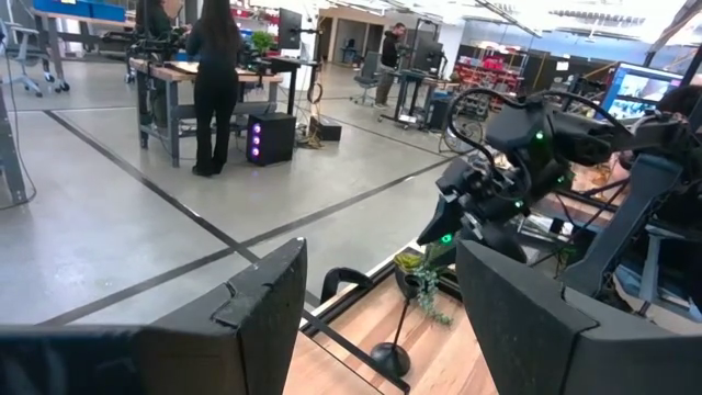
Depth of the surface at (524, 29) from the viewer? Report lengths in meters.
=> 4.666
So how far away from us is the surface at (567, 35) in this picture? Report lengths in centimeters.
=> 459.3
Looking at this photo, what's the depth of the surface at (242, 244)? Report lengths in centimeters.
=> 237.7
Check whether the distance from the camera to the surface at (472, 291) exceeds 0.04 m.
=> yes
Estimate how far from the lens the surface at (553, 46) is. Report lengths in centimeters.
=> 467.1
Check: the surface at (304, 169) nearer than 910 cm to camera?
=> yes
